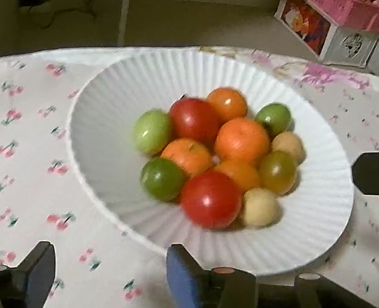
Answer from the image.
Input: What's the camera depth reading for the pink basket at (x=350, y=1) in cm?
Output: 106.0 centimeters
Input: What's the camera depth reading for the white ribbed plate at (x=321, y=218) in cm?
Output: 25.5 centimeters
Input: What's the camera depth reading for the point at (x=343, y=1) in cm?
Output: 108.9 centimeters
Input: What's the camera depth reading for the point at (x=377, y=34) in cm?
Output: 121.1 centimeters
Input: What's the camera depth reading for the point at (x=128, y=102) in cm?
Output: 29.5 centimeters
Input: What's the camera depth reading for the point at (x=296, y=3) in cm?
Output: 131.1 centimeters
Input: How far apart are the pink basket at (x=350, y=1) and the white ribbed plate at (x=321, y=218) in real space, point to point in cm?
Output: 103.9 centimeters
